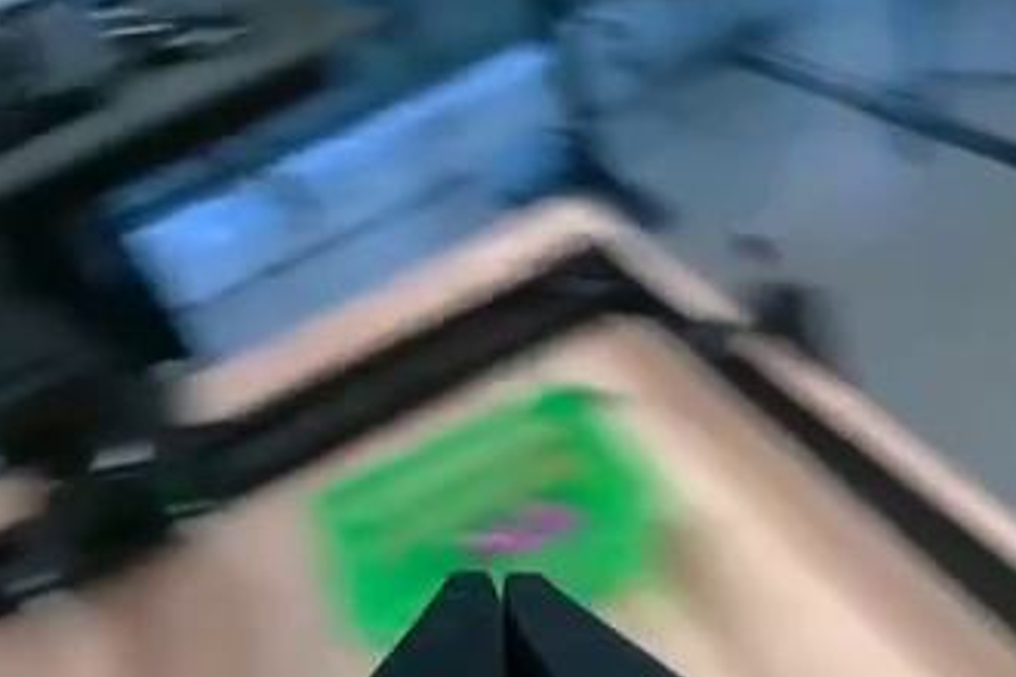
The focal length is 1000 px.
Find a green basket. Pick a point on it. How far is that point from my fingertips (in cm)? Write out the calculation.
Where the fingertips would meet: at (509, 611), depth ~ 10.9 cm
Green basket: at (451, 506), depth ~ 54.0 cm
Forward = object depth - fingertip depth = 54.0 - 10.9 = 43.1 cm
Right of the fingertips ~ 1.0 cm
Down from the fingertips ~ 1.6 cm
Straight-line distance = sqrt(forward**2 + right**2 + down**2) = sqrt(43.1**2 + 1.0**2 + 1.6**2) = 43.1 cm
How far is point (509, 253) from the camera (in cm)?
75.1
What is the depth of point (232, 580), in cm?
58.9
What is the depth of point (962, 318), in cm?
181.2
